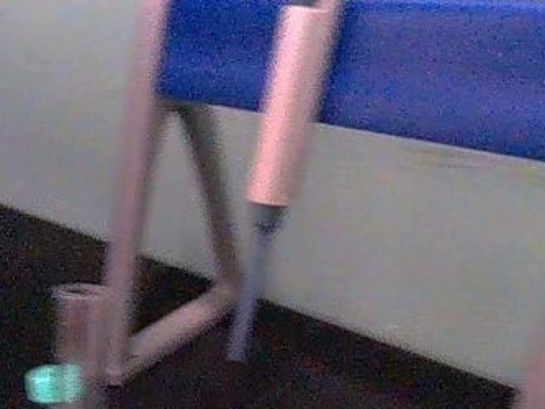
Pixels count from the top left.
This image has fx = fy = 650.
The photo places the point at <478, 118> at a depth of three hundred sixteen millimetres.
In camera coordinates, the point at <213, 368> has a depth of four hundred eighty-two millimetres.
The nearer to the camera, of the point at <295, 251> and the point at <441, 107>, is the point at <441, 107>.
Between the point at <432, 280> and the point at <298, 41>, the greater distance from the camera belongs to the point at <432, 280>.
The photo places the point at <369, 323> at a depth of five hundred thirty-nine millimetres.
